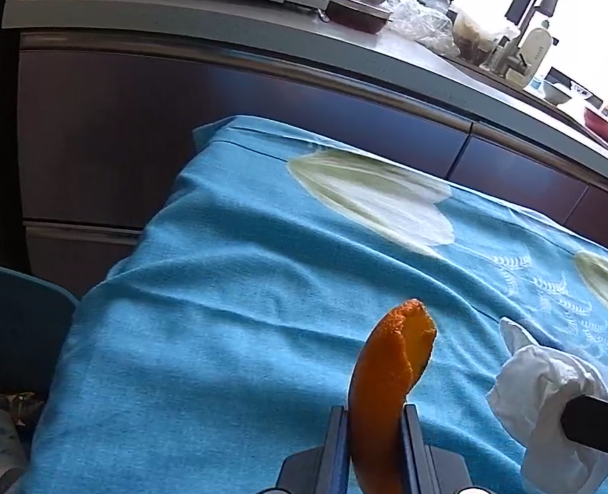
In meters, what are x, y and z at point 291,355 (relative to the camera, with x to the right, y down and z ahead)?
(-0.007, 0.053, 0.207)

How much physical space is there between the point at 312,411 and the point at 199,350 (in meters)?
0.059

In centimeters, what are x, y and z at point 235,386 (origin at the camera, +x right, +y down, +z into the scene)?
(-3.1, 6.0, 17.9)

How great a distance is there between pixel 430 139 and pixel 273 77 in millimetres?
269

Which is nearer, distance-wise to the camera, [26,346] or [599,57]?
[26,346]

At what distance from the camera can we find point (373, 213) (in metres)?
0.346

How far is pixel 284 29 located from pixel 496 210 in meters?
0.362

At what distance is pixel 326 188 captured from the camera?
355mm

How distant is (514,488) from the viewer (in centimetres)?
16.9

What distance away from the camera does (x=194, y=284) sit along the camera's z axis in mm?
225

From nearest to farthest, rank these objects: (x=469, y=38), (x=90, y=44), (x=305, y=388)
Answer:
1. (x=305, y=388)
2. (x=90, y=44)
3. (x=469, y=38)

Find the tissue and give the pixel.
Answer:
[545, 418]

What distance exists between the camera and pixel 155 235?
24.7 centimetres

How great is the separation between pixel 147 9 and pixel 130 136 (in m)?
0.190

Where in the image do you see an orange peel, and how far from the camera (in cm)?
[386,389], 10.8 cm

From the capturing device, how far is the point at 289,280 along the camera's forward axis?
25.2cm

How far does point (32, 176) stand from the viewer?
1.924 feet

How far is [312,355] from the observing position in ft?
0.698

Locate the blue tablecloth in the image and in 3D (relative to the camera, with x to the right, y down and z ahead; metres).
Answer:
[226, 348], at (-0.037, 0.047, 0.196)

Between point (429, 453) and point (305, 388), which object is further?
point (305, 388)
